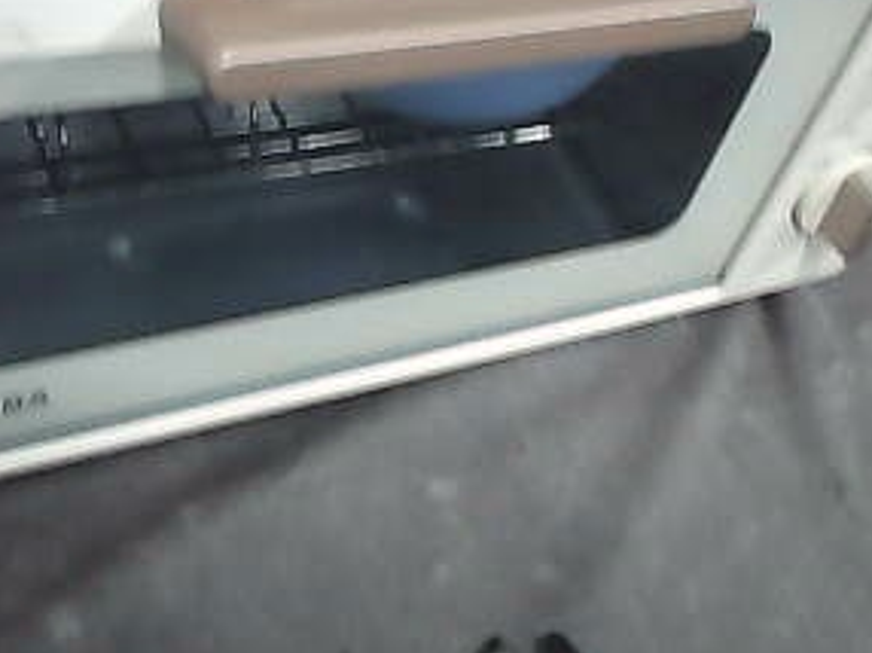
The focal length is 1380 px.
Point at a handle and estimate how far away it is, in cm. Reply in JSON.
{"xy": [379, 32], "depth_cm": 27.7}
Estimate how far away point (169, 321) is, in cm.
36.8
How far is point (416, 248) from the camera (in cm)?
48.2
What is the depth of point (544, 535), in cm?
44.8
